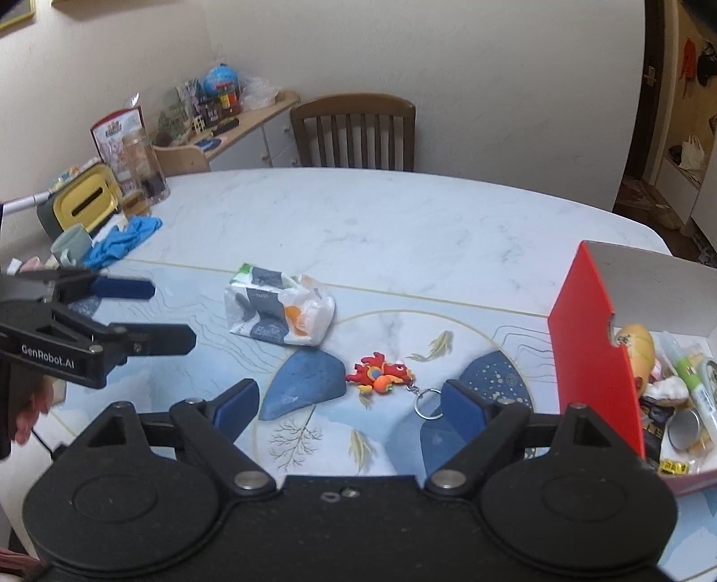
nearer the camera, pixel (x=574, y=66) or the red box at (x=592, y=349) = the red box at (x=592, y=349)
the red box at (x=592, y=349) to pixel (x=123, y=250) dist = 669 mm
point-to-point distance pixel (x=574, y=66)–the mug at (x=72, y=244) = 1436 mm
